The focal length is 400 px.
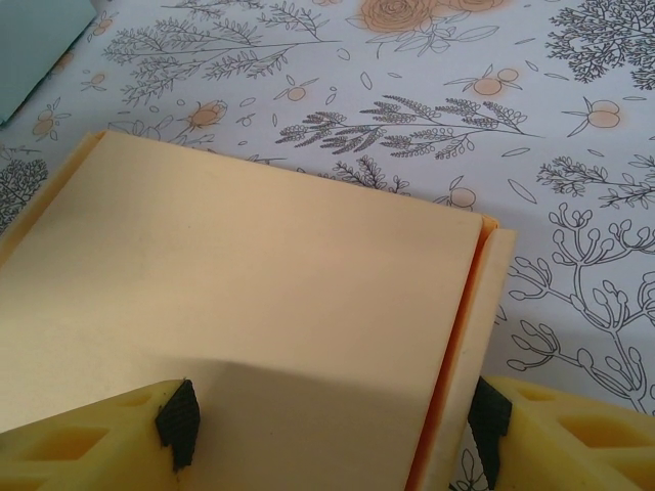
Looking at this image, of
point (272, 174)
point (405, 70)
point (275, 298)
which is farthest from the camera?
point (405, 70)

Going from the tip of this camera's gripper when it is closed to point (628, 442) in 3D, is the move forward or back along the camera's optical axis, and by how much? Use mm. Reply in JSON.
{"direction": "back", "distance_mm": 27}

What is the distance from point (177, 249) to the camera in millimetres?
117

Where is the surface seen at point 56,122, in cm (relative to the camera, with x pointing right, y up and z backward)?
(-15.8, 7.1, -22.8)

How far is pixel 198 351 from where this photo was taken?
0.332 feet

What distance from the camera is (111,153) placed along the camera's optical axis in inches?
5.62

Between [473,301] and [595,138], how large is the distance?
105mm

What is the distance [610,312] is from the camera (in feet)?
0.409

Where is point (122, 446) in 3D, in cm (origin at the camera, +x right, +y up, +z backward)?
(-3.3, -3.2, -6.2)

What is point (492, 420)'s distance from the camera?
0.083 metres

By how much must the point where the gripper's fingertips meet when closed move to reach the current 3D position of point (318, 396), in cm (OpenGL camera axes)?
(-0.4, 0.1, 0.2)

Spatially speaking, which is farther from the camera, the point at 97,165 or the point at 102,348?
the point at 97,165

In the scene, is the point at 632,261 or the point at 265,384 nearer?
the point at 265,384

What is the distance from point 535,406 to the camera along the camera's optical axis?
0.241ft

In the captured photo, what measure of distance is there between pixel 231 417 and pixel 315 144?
0.408ft

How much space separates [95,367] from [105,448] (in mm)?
51

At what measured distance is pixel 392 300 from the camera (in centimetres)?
9.9

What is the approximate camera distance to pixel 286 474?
86 mm

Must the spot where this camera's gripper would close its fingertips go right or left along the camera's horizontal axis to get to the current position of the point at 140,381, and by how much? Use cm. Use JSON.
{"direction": "left", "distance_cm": 5.0}

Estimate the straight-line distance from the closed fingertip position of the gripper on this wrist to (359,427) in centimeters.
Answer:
0.9

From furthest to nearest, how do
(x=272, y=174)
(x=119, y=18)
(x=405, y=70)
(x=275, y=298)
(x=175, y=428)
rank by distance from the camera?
(x=119, y=18)
(x=405, y=70)
(x=272, y=174)
(x=275, y=298)
(x=175, y=428)

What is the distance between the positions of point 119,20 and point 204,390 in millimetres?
276

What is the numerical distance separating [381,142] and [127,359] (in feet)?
0.417

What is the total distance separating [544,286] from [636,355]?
1.22 inches

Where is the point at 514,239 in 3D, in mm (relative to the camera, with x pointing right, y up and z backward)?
(48, 1, -105)

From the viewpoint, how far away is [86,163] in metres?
0.143

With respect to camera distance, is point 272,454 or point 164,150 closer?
point 272,454
